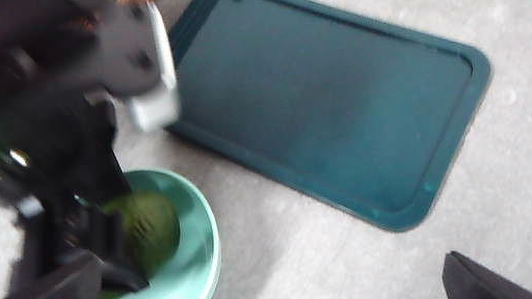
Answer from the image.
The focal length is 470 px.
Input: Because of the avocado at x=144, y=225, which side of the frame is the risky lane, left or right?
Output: Left.
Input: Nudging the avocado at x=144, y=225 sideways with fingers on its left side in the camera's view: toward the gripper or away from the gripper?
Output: Toward the gripper.
